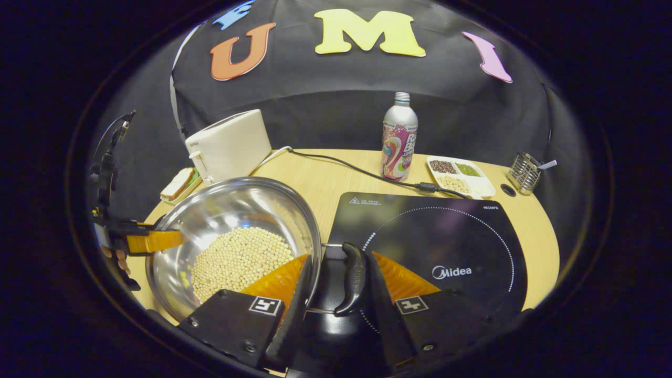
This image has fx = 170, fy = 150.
the bottle seen at [397, 139] depth (from camera):
0.290 metres
black induction cooktop in view:
YES
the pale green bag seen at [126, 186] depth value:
Not in this picture
